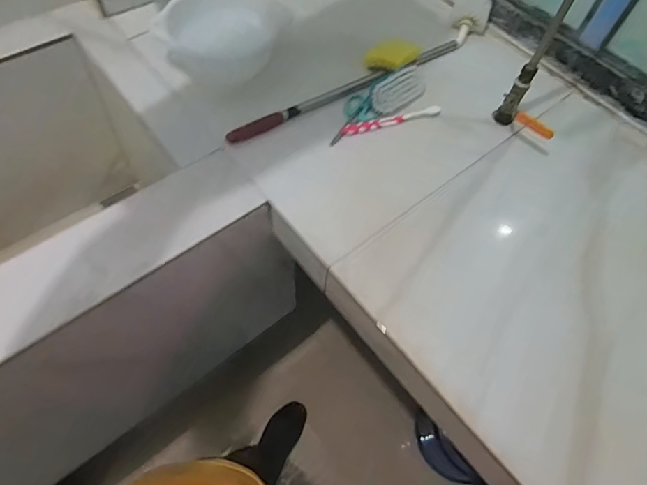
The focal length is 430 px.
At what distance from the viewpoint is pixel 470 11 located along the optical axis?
2.813 feet

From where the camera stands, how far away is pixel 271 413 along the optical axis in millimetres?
1365

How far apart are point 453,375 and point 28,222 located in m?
1.007

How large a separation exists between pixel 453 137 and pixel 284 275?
0.451m

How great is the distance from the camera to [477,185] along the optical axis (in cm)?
69.1

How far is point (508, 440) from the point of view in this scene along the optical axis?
52.2 centimetres

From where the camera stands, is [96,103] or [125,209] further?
[96,103]

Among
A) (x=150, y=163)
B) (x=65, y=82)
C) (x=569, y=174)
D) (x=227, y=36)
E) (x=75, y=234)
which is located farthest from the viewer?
(x=150, y=163)

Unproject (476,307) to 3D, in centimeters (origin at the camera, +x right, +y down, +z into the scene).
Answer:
(20.9, 8.8, 59.5)

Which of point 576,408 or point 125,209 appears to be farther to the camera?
point 125,209

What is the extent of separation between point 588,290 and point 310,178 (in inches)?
17.10

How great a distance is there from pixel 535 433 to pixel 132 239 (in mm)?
572

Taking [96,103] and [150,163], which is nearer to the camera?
[96,103]

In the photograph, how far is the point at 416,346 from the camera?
0.570 metres

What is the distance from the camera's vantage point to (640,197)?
0.692 metres

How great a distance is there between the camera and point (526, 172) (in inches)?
27.69

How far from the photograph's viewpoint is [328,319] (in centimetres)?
138.5

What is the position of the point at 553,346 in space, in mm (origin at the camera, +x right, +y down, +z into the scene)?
(302, 136, 574)

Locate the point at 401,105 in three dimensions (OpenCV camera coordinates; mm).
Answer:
(136, -238, 749)

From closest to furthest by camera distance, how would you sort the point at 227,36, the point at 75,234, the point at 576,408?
the point at 576,408 < the point at 75,234 < the point at 227,36

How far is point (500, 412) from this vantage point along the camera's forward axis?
0.535 meters

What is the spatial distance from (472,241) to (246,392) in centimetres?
97.7

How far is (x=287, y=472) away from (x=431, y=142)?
1.203m
